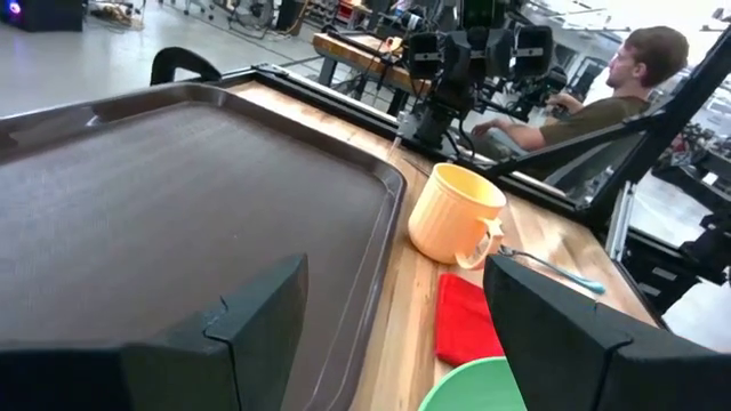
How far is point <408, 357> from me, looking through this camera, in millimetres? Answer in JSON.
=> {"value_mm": 288}
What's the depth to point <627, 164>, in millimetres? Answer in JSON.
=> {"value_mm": 667}
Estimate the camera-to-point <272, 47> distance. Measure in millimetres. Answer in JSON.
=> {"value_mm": 4339}
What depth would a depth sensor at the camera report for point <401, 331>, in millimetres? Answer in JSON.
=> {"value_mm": 309}
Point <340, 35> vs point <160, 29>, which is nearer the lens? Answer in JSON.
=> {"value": "point <340, 35>"}
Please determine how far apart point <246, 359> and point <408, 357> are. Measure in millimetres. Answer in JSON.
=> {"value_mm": 248}
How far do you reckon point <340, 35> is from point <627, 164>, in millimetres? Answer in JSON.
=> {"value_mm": 1510}
